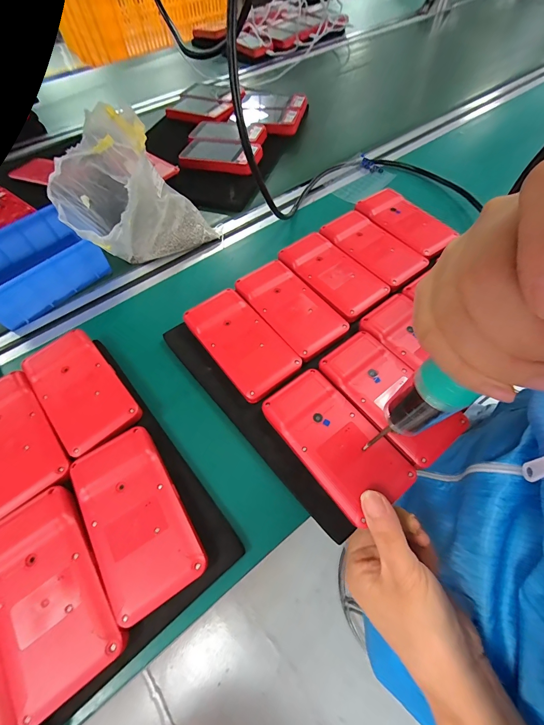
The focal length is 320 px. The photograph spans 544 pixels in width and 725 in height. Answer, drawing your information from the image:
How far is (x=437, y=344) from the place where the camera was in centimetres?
13.3

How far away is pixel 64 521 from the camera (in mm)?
224

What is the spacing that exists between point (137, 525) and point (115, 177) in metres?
0.376

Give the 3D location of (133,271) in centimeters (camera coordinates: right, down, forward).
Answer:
(-17.1, -11.4, 39.1)

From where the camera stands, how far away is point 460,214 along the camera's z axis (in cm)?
45.0

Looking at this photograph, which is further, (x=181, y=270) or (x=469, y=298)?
(x=181, y=270)

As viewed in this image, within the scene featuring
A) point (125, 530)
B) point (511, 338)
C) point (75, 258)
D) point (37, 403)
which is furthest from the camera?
point (75, 258)

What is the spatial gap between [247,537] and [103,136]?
407 millimetres

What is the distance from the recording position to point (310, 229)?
426 mm

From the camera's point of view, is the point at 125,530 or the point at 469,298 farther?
the point at 125,530

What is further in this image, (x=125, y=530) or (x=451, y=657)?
(x=125, y=530)

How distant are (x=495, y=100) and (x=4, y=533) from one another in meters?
0.981

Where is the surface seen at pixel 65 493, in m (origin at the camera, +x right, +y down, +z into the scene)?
(-0.154, 0.098, 0.235)

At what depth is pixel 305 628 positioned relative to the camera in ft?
2.538

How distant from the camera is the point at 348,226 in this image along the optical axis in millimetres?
378

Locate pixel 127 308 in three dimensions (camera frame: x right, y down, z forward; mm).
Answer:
(-164, -61, 356)

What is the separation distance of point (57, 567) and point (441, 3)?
172.8 cm

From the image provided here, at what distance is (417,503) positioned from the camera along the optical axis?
0.330 m

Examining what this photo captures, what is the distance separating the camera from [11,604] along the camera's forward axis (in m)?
0.201

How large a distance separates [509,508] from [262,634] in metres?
0.791

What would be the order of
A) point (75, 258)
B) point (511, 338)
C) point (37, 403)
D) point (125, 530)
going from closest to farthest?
point (511, 338) < point (125, 530) < point (37, 403) < point (75, 258)

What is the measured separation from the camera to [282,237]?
412 mm

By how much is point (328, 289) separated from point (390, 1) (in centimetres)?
165.7
